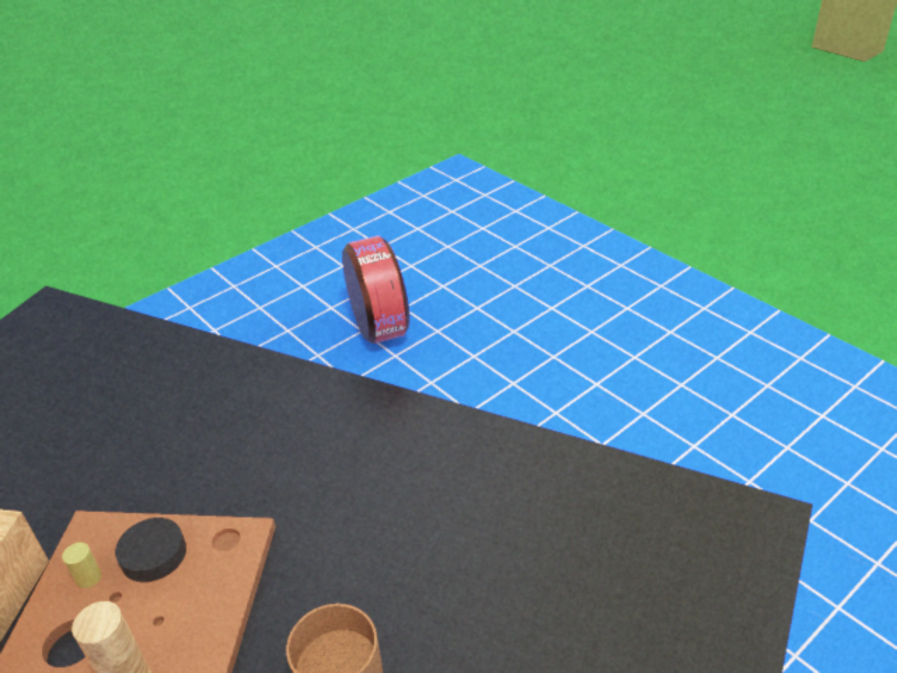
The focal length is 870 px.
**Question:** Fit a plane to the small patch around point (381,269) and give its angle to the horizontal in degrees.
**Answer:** 34

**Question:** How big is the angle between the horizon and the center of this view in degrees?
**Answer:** 39

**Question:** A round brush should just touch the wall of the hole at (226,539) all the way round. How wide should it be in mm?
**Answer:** 18

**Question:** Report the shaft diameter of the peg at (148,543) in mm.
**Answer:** 42

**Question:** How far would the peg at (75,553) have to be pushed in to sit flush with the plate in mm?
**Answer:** 25

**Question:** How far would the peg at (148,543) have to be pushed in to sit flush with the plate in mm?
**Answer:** 12

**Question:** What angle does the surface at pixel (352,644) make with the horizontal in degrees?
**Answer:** 0

